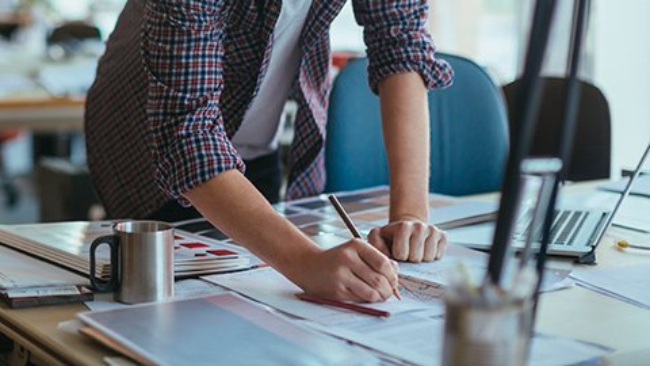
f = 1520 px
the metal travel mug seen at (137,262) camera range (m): 1.956
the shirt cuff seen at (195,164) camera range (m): 2.048
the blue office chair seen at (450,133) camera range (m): 3.026
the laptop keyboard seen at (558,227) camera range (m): 2.400
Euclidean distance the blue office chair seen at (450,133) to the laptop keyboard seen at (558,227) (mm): 660
